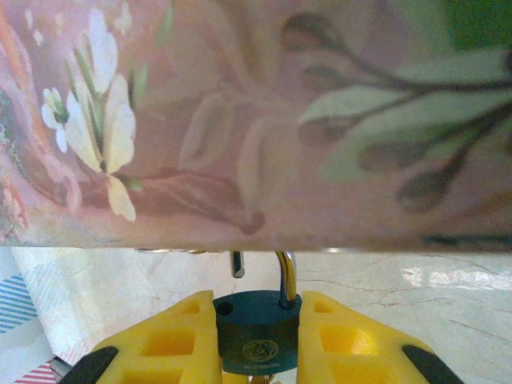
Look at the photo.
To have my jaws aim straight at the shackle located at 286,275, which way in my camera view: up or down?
up

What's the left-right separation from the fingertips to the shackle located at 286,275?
right: 0.7 cm

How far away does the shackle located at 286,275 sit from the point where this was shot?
8.0 cm

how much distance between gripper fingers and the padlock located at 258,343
1.7 cm

